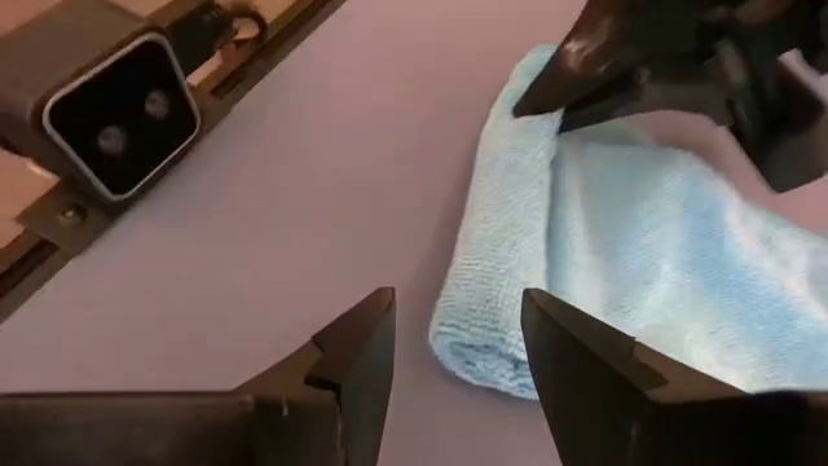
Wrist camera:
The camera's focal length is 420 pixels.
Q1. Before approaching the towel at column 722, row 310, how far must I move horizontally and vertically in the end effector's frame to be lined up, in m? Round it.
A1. 0.13 metres to the right, 0.05 metres down.

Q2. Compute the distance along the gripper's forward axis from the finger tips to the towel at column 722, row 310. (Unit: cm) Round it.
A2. 8 centimetres.

